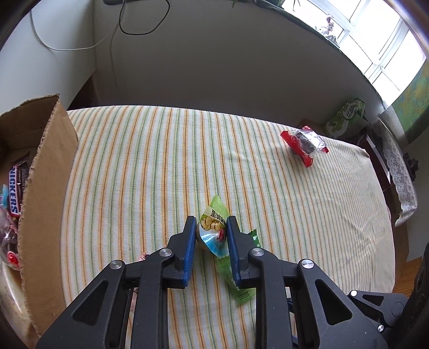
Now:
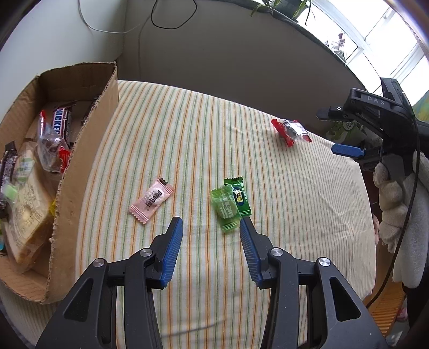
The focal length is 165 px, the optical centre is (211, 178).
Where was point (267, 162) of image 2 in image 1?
[283, 195]
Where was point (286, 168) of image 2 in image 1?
[305, 195]
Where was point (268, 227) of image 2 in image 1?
hidden
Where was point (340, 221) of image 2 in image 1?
[363, 236]
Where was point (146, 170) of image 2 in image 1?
[125, 244]
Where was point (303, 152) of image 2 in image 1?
[320, 166]
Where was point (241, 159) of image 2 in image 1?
[252, 200]
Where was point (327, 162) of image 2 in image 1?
[344, 170]
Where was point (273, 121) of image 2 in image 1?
[283, 134]
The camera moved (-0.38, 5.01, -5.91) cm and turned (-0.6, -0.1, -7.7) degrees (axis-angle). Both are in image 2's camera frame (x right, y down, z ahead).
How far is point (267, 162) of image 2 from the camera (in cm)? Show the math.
Match in image 1: (283, 195)
Lens distortion: too large to triangulate
Depth ≈ 22.9 cm
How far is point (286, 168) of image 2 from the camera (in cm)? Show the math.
Match in image 1: (305, 195)
Lens distortion: too large to triangulate
Depth ≈ 23.8 cm
